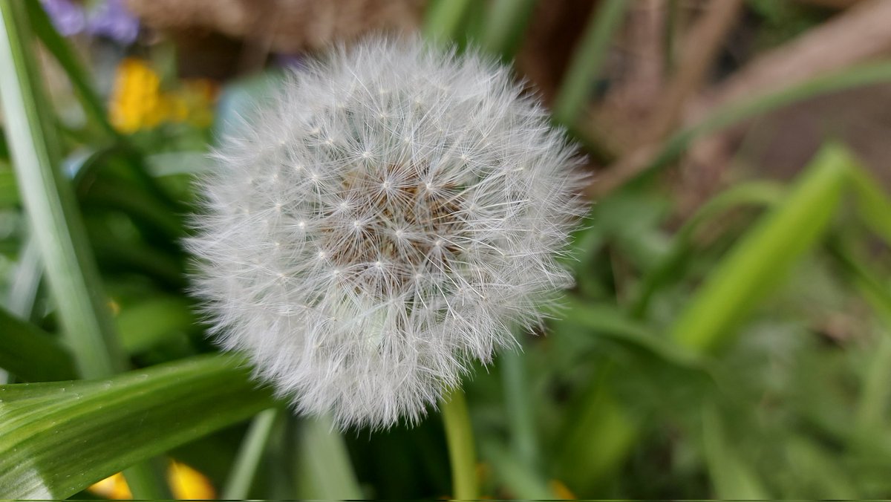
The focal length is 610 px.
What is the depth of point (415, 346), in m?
0.064
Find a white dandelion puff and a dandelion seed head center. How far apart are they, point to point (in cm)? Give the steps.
White dandelion puff: at (386, 229), depth ≈ 6.9 cm
Dandelion seed head center: at (391, 221), depth ≈ 6.9 cm
Difference across the image ≈ 0.1 cm
Depth difference = 6.9 − 6.9 = 0.0 cm
Distance = √(difference across the image² + depth difference²) = √(0.1² + 0.0²) = 0.1 cm
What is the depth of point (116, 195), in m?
0.099
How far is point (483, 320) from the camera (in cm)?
6.5
